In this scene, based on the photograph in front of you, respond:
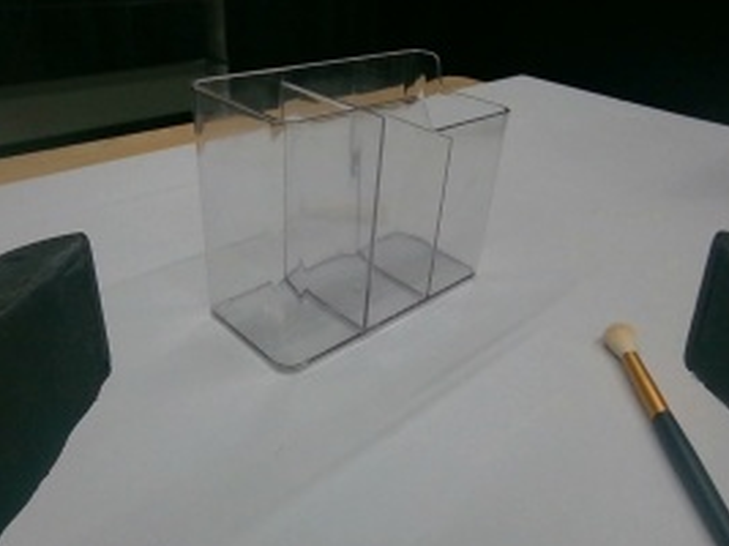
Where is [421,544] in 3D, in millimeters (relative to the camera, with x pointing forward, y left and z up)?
(173, -17, -80)

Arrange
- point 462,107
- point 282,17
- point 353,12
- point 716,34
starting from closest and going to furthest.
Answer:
point 462,107, point 716,34, point 282,17, point 353,12

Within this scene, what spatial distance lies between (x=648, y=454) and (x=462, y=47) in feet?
4.283

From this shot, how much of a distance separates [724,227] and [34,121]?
1.740 meters

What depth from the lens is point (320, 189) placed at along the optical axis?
7.99 inches

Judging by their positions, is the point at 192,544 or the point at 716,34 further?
the point at 716,34

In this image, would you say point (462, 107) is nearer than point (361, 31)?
Yes

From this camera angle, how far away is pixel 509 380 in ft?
0.786

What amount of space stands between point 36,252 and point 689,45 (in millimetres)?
1091

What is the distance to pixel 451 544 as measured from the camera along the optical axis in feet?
0.571

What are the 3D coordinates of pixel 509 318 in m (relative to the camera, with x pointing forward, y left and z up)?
(0.278, -0.067, -0.021)

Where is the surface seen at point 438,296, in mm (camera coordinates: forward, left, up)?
(289, -36, -11)

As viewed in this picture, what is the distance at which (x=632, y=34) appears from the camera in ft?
3.343

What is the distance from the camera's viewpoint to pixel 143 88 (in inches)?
69.97

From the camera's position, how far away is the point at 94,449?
195 millimetres

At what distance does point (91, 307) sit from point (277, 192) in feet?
0.418

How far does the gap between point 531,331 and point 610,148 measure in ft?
0.996

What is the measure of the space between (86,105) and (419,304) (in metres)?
1.718

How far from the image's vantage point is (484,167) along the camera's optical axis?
10.58 inches

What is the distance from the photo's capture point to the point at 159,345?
0.802 feet

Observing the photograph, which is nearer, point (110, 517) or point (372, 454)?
point (110, 517)

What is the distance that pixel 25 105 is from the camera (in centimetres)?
159.1

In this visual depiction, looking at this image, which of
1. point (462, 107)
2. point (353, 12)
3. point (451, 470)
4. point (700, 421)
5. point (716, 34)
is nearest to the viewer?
point (451, 470)
